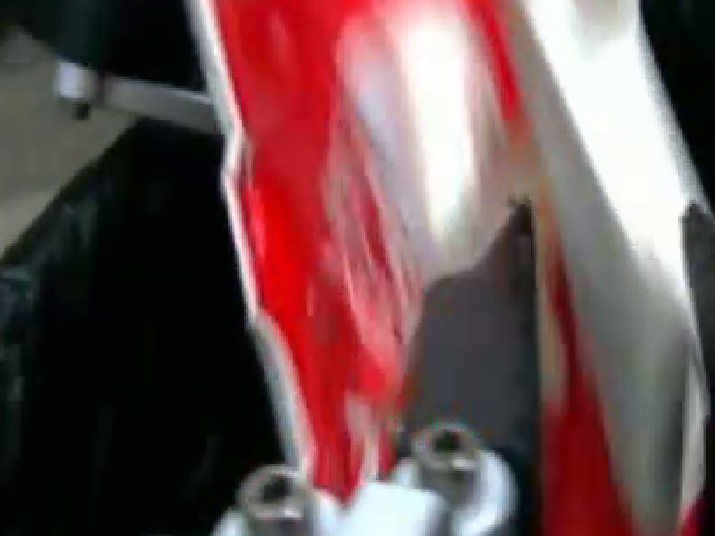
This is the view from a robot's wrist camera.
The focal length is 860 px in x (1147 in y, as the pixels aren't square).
> Roughly how far is the spot at <93, 2> from the spot at <30, 405> in the actual scene? Reply in plain English.
distance from the spot at <93, 2> to the spot at <30, 405> is roughly 0.07 m
> Give me the range from the camera to the spot at <659, 292>. Reply in plain English.
From the lens, the spot at <659, 292> is about 0.11 m away.
> Estimate the distance that separates the spot at <93, 510> and the spot at <659, 292>. Reply in plain English.
As the crow flies, the spot at <93, 510> to the spot at <659, 292> is 0.16 m.
> From the camera's viewpoint, is the spot at <93, 2> closer in than the spot at <93, 510>? (Y/N)
Y.
> please estimate depth for the spot at <30, 405>
Reply in plain English.
Along the camera's viewing axis, the spot at <30, 405> is 0.21 m out.
